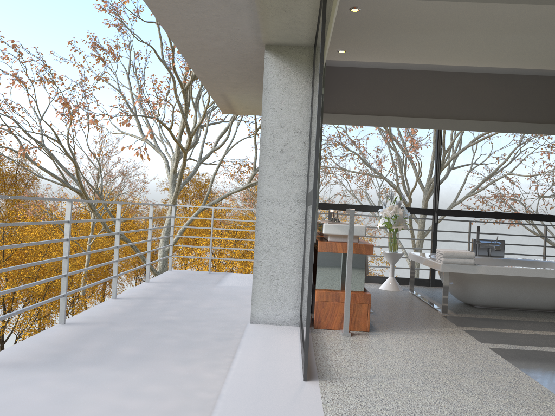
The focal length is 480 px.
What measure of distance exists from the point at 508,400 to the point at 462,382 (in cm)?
29

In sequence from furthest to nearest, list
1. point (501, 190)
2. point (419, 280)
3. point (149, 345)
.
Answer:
1. point (501, 190)
2. point (419, 280)
3. point (149, 345)

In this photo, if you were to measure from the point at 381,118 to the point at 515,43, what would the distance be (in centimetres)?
207

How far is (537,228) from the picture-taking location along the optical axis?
19660 mm

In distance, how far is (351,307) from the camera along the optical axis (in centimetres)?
388

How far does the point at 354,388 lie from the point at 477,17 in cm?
350

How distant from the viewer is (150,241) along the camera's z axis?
5757mm

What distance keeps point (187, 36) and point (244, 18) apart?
646 millimetres

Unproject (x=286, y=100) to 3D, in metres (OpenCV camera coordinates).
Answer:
(0.08, -0.85, 3.98)

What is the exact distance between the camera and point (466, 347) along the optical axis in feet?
11.7

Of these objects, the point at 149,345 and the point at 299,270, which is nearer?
the point at 149,345

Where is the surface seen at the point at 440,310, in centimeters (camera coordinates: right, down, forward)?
(165, 109, 486)

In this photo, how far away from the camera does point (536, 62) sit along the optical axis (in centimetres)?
547

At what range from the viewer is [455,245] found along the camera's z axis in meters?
7.99

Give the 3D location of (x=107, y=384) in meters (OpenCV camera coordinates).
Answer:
(-0.88, 0.93, 2.47)

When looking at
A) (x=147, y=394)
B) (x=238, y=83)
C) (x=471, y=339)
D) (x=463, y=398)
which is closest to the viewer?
(x=147, y=394)

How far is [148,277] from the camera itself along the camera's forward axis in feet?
18.9

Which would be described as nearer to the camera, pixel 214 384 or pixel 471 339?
pixel 214 384

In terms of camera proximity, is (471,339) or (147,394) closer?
(147,394)

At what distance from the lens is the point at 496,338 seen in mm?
3890

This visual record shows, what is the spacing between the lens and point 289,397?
95.5 inches

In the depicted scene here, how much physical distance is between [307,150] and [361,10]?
145 centimetres

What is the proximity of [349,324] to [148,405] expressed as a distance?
6.64 ft
